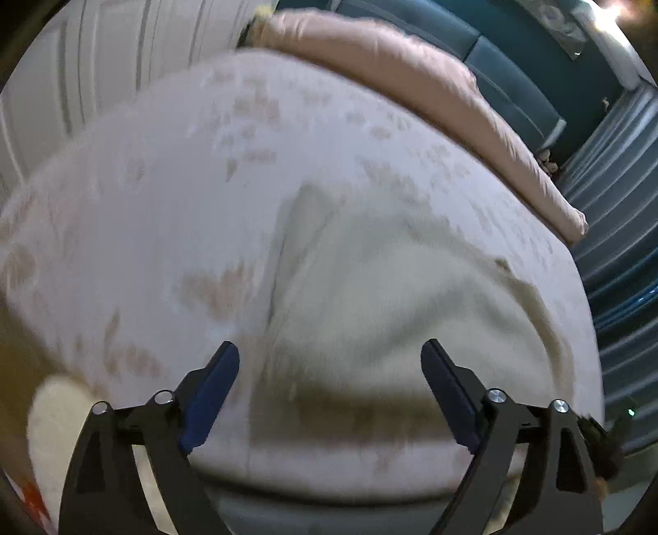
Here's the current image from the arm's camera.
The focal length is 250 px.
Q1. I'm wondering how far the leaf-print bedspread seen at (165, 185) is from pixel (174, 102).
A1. 20.0 centimeters

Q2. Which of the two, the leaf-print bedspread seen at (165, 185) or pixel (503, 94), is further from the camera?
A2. Pixel (503, 94)

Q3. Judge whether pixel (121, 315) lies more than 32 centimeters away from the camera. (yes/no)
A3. No

